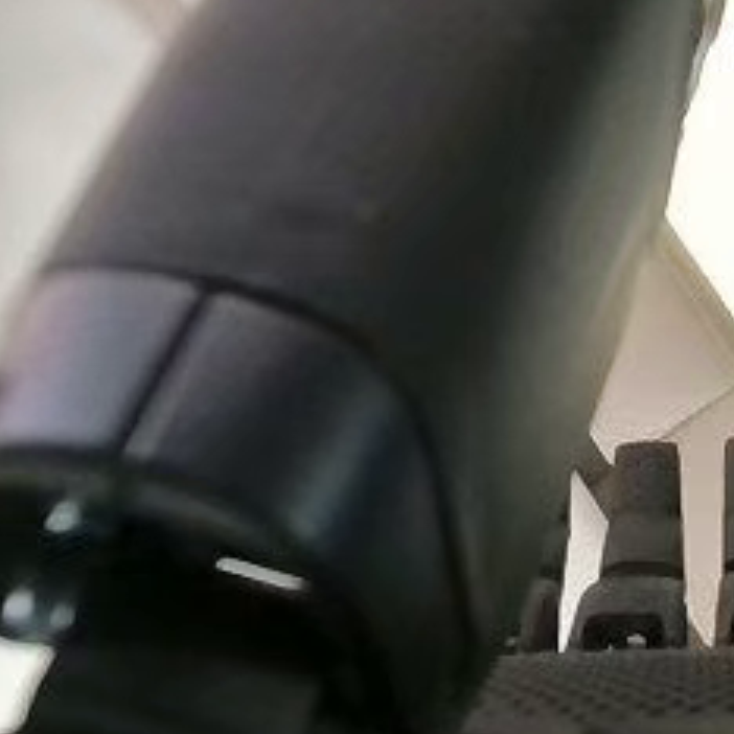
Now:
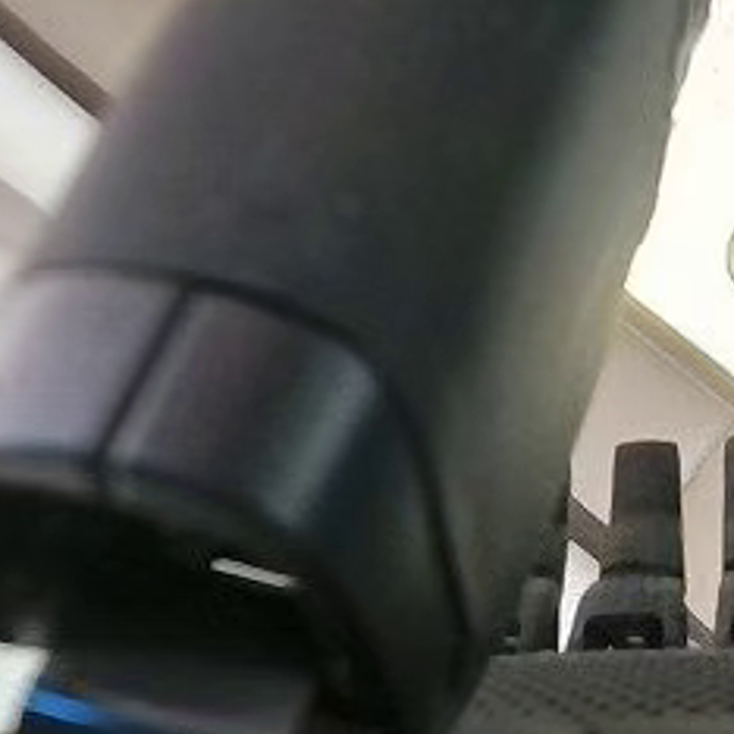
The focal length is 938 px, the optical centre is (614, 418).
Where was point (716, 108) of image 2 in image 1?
out of view
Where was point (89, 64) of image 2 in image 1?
out of view
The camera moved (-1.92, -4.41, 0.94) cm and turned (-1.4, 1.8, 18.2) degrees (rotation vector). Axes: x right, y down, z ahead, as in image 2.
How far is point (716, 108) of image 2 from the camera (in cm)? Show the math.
In image 1: out of view, so can't triangulate
Depth ~ 59.8 cm
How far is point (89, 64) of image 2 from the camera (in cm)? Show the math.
In image 1: out of view, so can't triangulate
Depth ~ 48.4 cm
